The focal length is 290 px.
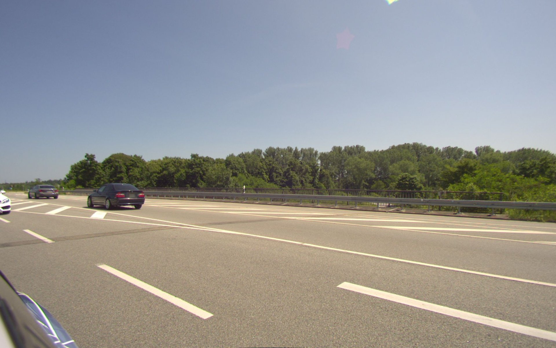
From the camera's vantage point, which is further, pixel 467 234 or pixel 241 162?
pixel 241 162

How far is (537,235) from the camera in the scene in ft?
26.2

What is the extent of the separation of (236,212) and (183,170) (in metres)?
66.3

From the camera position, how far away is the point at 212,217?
12.5 m

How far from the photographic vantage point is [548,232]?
855cm

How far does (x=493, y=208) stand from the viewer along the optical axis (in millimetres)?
13329

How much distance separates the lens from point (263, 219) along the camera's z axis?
1145cm

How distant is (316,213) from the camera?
49.1ft

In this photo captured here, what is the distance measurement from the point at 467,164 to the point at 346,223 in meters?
28.9

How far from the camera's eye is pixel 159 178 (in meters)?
71.2

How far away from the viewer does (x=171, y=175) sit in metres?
72.2

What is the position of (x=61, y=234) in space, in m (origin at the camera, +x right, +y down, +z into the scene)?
(-6.06, 1.70, 8.27)

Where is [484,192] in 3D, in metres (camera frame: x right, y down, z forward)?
(10.48, 0.95, 14.37)

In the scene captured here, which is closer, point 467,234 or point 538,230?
point 467,234

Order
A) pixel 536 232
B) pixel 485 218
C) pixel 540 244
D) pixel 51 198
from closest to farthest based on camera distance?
pixel 540 244
pixel 536 232
pixel 485 218
pixel 51 198

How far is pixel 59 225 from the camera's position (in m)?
10.1

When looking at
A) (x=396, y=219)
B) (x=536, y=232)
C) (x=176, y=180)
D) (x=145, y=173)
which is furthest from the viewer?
(x=145, y=173)

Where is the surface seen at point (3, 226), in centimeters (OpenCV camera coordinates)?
(-949, 180, 1015)

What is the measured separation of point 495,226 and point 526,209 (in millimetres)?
4098

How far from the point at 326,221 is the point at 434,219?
485 centimetres

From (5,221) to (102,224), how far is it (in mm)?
4553

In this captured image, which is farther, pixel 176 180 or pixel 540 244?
pixel 176 180

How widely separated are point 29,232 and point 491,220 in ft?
55.2
